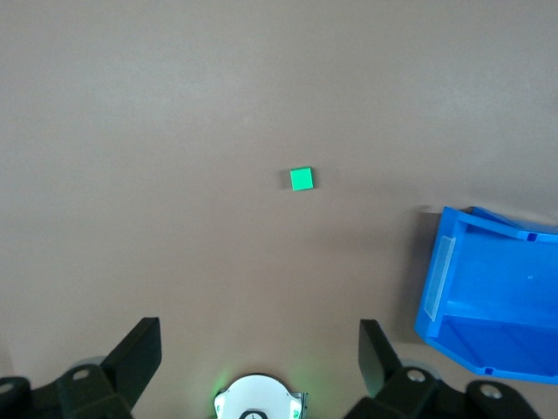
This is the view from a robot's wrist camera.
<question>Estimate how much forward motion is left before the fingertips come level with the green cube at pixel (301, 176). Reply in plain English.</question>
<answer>The remaining forward travel before the fingers are even with the green cube at pixel (301, 176) is 42cm.</answer>
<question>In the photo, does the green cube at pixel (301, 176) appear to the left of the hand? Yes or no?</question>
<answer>No.</answer>
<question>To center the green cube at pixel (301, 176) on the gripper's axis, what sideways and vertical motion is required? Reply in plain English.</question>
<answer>The sideways and vertical offset from the gripper's axis to the green cube at pixel (301, 176) is 4cm right and 9cm up.</answer>
